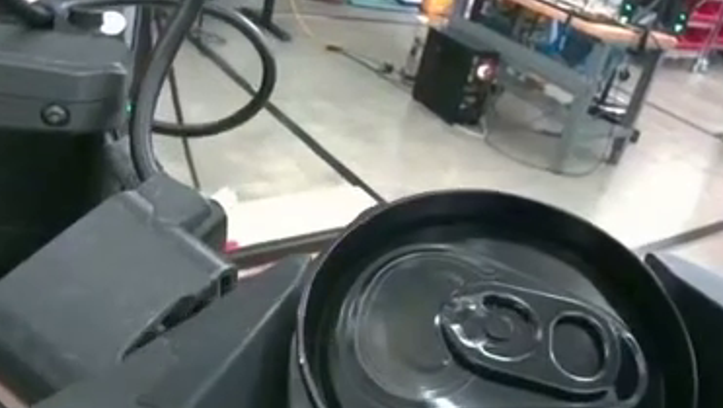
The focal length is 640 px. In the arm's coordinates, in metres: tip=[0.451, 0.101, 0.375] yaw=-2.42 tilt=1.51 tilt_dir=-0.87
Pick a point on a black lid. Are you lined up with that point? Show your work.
Black lid: at (495, 342)
Spot straight below the gripper: (495, 286)
Error right in the picture ≈ -0.004 m
Error up in the picture ≈ -0.022 m
Picture right, in the arm's axes = (cos(yaw), sin(yaw)) = (cos(-2.42), sin(-2.42)) = (-0.751, -0.661)
Picture up, in the arm's axes = (-sin(yaw), cos(yaw)) = (0.661, -0.751)
Move = error right · picture right + error up · picture up = -0.004 · (-0.751, -0.661) + (-0.022) · (0.661, -0.751) = (-0.012, 0.019) m
Goal = tip + move = (0.451, 0.101) + (-0.012, 0.019) = (0.439, 0.120) m
Distance to move = √((-0.012)² + 0.019²) = 0.022 m
Lined up (within 0.02 m)? 0.022 ≥ 0.02, so no
